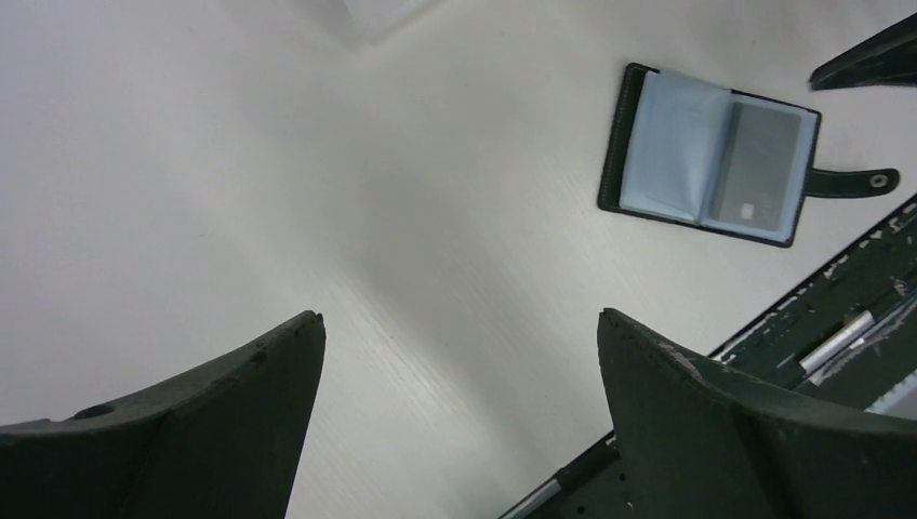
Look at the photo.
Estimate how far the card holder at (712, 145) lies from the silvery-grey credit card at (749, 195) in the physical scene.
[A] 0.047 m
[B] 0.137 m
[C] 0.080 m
A
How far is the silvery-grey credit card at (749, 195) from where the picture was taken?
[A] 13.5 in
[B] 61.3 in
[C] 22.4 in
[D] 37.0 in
A
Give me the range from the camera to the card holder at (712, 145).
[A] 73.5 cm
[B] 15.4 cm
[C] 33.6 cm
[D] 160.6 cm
C
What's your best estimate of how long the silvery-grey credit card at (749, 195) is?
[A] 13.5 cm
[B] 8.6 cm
B
